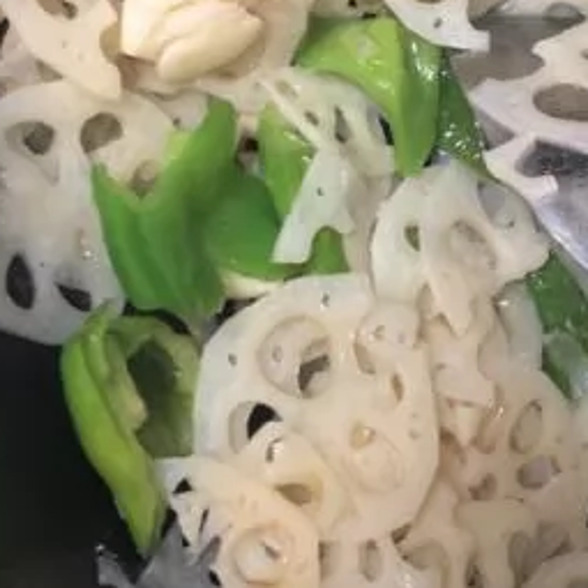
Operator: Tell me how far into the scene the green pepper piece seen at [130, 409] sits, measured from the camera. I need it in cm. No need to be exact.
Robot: Roughly 50 cm.
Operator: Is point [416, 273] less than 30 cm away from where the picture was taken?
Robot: Nope.
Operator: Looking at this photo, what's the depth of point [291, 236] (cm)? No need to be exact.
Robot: Roughly 52 cm.
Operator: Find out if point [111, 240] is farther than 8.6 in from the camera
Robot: Yep.
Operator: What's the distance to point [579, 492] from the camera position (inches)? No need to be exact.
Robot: Roughly 21 in.
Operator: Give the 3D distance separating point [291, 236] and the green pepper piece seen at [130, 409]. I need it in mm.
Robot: Roughly 49 mm.
